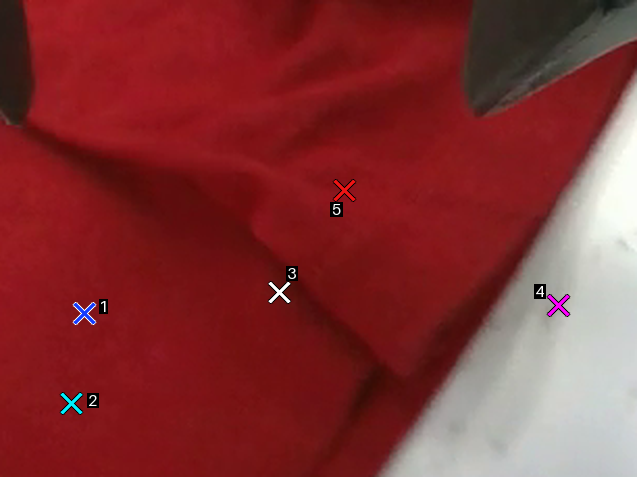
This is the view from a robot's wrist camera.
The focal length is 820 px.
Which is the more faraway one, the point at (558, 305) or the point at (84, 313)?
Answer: point at (84, 313)
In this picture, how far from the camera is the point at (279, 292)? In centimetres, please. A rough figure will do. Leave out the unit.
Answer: 18
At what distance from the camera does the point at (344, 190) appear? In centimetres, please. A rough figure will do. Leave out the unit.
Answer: 19
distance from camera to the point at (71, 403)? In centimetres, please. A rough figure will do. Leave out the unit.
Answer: 18
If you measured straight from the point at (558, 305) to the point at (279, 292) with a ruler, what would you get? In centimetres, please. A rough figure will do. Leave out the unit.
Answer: 6
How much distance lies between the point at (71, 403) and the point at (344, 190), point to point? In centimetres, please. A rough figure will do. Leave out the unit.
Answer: 8
